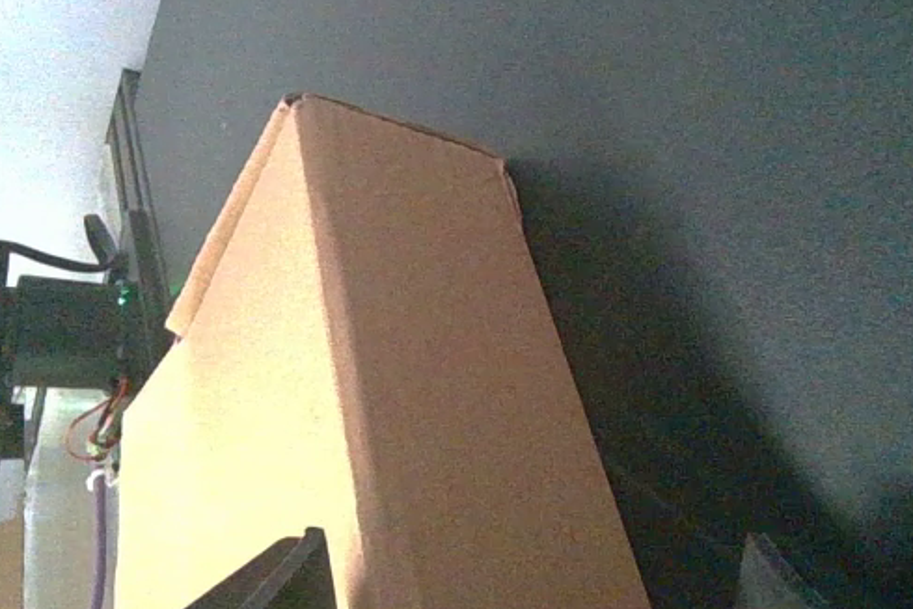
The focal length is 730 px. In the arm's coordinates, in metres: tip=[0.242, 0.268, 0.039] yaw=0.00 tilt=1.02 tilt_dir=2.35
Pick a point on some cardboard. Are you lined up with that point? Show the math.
Cardboard: pixel (364, 382)
Spot straight below the gripper: (706, 551)
Gap right in the image ≈ -0.025 m
Gap up in the image ≈ 0.026 m
Image right, in the arm's axes = (cos(yaw), sin(yaw)) = (cos(0.00), sin(0.00)) = (1.000, 0.000)
Image up, in the arm's axes = (-sin(yaw), cos(yaw)) = (0.000, 1.000)
Move = gap right × image right + gap up × image up = -0.025 × (1.000, 0.000) + 0.026 × (0.000, 1.000) = (-0.025, 0.026) m
New position = tip + move = (0.242, 0.268) + (-0.025, 0.026) = (0.217, 0.294) m
Length of the move = √((-0.025)² + 0.026²) = 0.036 m
Lined up (within 0.02 m)? 0.036 ≥ 0.02, so no
